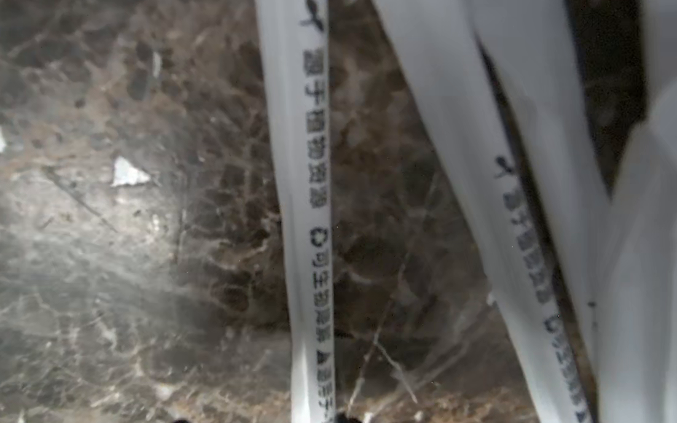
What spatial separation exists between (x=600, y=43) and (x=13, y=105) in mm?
107

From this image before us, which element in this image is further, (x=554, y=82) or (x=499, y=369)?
(x=499, y=369)

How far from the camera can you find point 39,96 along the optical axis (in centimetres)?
6.8

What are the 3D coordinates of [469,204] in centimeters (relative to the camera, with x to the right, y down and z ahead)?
(2.5, -0.1, 9.1)

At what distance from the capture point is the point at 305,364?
0.339ft

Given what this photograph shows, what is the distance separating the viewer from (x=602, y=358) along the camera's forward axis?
100 millimetres

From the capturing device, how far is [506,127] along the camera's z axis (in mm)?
84

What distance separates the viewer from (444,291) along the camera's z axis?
0.100 metres

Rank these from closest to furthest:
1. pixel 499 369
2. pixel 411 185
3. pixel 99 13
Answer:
pixel 99 13 → pixel 411 185 → pixel 499 369

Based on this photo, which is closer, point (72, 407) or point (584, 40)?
point (584, 40)

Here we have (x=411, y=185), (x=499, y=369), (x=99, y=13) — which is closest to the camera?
(x=99, y=13)

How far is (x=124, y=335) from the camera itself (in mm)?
94

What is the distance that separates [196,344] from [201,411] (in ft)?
0.072

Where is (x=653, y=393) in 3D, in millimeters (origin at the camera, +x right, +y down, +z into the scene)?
(63, 35, 100)

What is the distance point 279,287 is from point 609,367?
70 mm

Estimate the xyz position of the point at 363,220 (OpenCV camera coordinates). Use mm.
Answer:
(4, 2, 89)

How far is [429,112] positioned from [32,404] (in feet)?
0.395

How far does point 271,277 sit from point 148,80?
0.047 meters

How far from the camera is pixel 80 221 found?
0.080m

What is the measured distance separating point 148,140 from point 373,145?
44 millimetres

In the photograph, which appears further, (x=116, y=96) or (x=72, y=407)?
(x=72, y=407)

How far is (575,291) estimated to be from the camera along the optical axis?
0.327 ft

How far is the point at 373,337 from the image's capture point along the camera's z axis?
0.339ft
